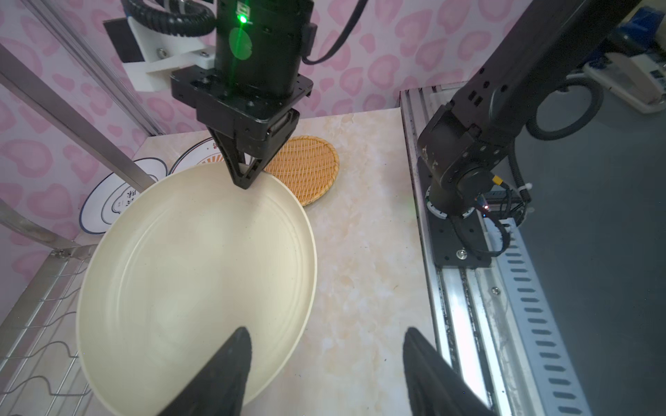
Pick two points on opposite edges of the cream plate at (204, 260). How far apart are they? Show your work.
Real size ≈ 19.5 cm
Edge pixels: (78, 303), (316, 271)
Size in pixels = √((316 - 78)² + (303 - 271)²) = 240 px
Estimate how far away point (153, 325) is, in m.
0.197
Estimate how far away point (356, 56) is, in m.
0.521
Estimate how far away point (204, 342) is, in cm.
19.0
